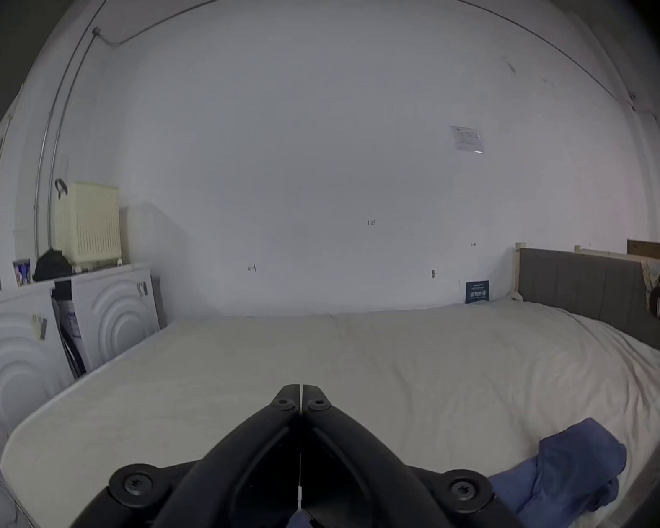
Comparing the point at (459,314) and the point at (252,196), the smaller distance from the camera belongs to the point at (459,314).
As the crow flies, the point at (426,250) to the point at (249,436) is 50.9in.
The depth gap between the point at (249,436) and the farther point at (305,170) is 44.1in.
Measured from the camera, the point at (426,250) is 48.3in away.
